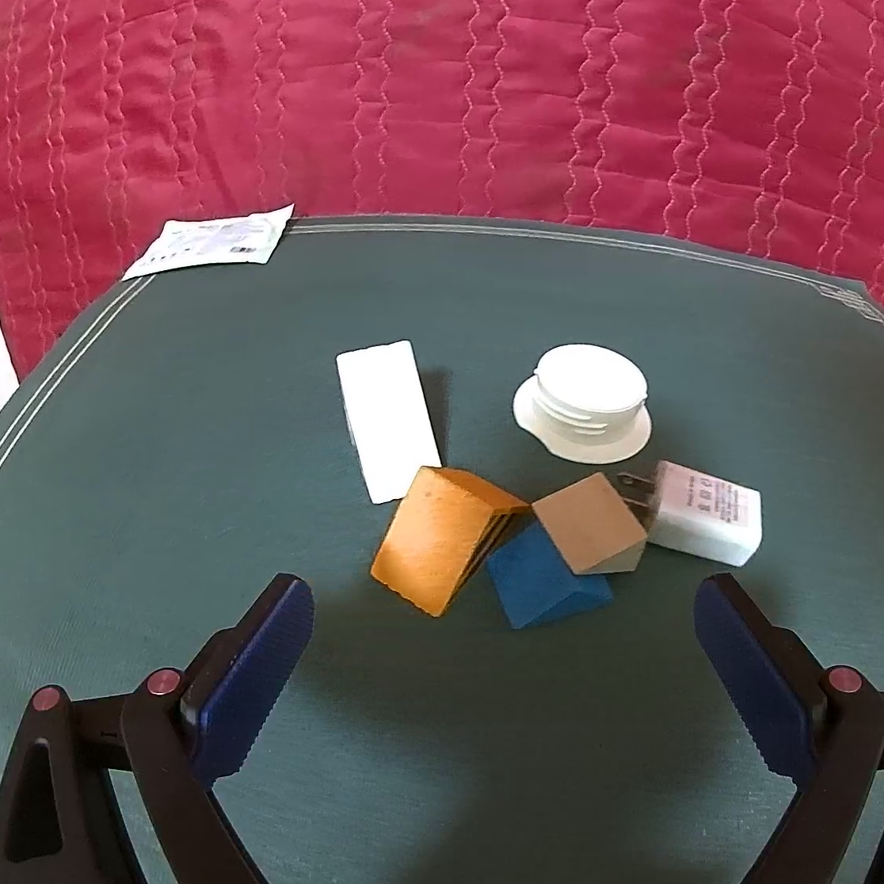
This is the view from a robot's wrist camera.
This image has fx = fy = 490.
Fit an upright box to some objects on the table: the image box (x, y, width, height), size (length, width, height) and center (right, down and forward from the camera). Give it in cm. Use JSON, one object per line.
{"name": "blue block", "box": [486, 521, 126, 108], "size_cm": [3.4, 3.0, 1.8], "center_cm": [3.5, 4.6, 15.6]}
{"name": "orange wooden block", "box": [371, 467, 157, 149], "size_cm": [4.3, 3.1, 3.1], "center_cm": [0.0, 3.2, 16.1]}

